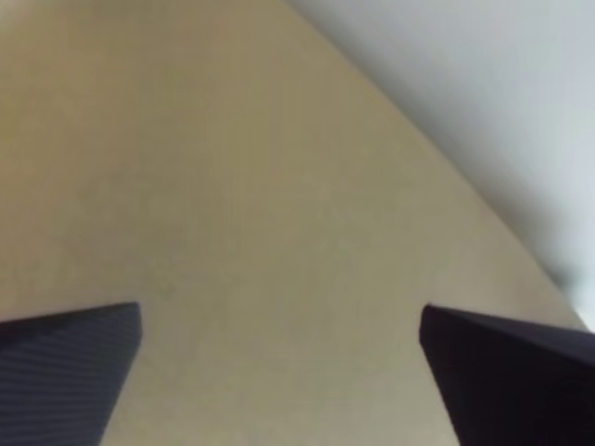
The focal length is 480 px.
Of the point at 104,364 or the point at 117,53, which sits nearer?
the point at 104,364

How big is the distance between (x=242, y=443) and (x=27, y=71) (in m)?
0.31

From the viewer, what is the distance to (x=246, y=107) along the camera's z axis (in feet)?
1.38

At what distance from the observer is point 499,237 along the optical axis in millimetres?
659

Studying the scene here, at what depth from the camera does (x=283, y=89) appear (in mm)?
461

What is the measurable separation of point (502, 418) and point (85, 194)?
294 mm

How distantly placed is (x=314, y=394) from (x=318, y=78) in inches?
12.78

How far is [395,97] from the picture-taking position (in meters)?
0.71

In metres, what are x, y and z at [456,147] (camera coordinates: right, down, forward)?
(0.263, -0.122, 0.749)

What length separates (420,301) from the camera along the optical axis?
494 millimetres

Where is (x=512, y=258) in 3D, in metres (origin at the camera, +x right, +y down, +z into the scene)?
(0.324, 0.056, 0.671)

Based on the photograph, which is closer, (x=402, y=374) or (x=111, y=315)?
(x=111, y=315)

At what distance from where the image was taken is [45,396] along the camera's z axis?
0.07 metres

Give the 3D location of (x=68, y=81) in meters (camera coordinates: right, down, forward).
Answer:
(-0.170, -0.104, 0.316)

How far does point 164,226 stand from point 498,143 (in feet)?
1.90

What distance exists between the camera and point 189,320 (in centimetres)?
32.4

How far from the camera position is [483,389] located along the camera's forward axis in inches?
3.23

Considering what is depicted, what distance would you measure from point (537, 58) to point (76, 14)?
0.57 metres

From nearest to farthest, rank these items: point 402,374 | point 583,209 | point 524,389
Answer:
point 524,389, point 402,374, point 583,209

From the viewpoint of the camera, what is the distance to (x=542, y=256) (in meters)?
0.89

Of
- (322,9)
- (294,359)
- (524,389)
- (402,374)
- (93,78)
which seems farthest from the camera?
(322,9)

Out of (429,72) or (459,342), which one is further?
(429,72)

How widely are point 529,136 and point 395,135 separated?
27.6 cm
